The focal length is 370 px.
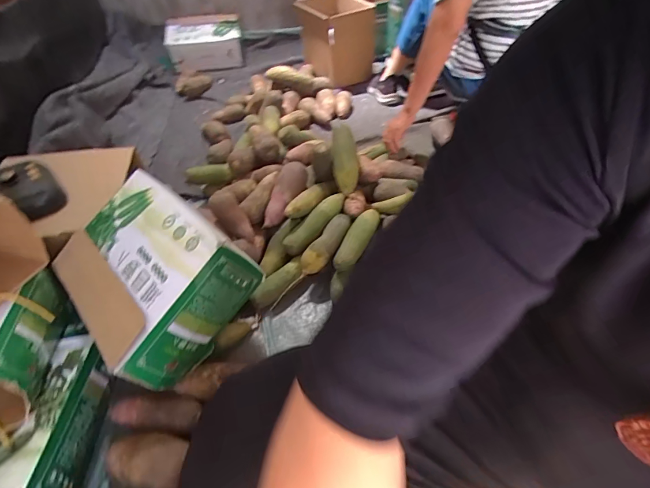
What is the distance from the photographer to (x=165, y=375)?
0.61 m

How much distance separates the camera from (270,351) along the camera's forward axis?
2.586 feet

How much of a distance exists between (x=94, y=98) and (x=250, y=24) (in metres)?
0.90

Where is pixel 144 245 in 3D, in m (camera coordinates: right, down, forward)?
(-0.331, 0.003, 0.672)

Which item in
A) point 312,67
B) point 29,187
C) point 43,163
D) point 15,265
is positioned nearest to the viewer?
point 15,265

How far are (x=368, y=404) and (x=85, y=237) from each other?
31.87 inches

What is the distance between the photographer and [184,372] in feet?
2.15

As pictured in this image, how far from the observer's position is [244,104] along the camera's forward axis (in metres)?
1.52

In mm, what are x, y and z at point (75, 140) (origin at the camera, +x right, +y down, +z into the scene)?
(-882, -367, 1299)

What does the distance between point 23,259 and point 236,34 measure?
5.374 ft

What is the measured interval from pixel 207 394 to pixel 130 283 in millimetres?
249

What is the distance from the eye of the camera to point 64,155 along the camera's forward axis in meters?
1.00

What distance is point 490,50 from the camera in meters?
1.01

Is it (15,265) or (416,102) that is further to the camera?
(416,102)

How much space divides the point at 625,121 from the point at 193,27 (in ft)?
7.29

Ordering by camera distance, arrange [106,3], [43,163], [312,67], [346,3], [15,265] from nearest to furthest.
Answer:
[15,265] → [43,163] → [346,3] → [312,67] → [106,3]

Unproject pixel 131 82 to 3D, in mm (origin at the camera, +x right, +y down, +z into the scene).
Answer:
(-880, -736, 1672)

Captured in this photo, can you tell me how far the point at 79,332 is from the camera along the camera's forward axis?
0.71m

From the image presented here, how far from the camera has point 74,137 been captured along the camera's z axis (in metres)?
1.29

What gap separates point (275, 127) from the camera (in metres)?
1.31

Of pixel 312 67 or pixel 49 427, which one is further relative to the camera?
pixel 312 67

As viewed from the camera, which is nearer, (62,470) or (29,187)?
(62,470)

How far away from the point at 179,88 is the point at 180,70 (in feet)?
0.49
